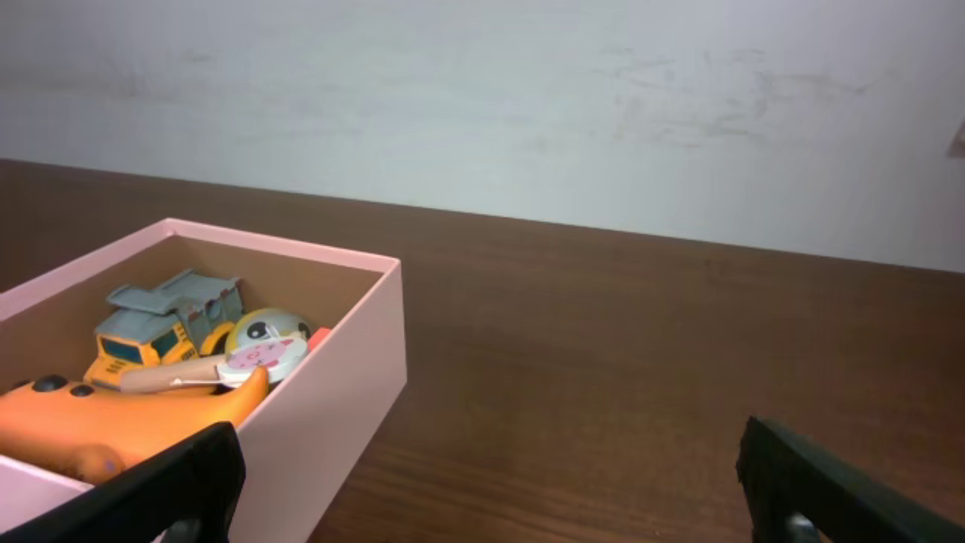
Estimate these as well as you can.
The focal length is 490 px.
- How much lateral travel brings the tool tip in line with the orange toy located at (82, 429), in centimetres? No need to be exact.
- Left: 19 centimetres.
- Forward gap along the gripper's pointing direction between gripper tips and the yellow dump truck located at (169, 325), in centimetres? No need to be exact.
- 19 centimetres.
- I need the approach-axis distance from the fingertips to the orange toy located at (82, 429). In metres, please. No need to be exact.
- 0.11 metres.
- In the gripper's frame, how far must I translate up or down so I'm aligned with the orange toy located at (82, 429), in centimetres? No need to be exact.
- Down: 10 centimetres.
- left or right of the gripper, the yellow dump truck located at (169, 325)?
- Left.
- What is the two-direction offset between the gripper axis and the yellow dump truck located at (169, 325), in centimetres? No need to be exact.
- Left: 19 centimetres and down: 9 centimetres.
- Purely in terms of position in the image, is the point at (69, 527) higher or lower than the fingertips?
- Lower.
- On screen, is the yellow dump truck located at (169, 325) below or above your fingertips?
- Above.
